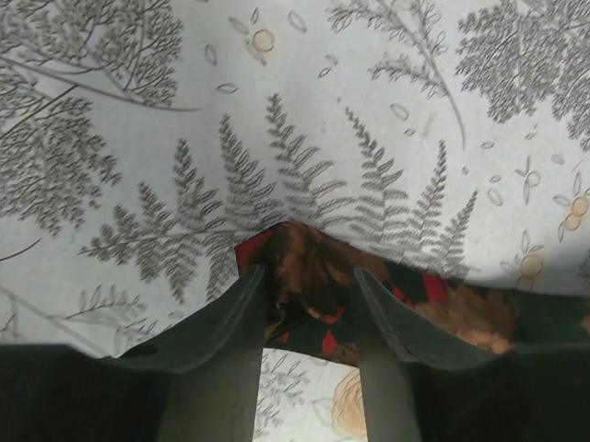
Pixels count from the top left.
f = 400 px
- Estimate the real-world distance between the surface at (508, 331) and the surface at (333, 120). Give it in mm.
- Approximately 120 mm
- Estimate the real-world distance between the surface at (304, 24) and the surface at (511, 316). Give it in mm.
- Approximately 151 mm
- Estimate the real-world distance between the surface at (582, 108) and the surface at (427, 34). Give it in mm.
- Approximately 83 mm
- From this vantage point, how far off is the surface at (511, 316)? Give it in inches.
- Approximately 6.8 in
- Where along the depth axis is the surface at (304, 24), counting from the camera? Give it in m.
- Approximately 0.144 m
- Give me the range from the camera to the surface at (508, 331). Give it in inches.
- Approximately 6.7 in
